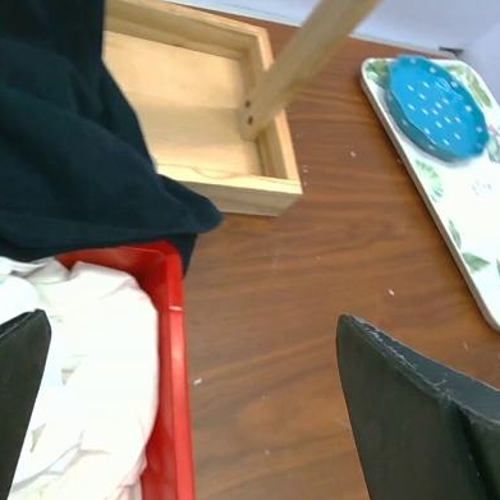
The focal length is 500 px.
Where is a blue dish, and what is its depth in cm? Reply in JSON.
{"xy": [432, 108], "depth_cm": 77.3}
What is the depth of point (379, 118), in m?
0.72
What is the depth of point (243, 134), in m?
0.59
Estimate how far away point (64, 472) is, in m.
0.32
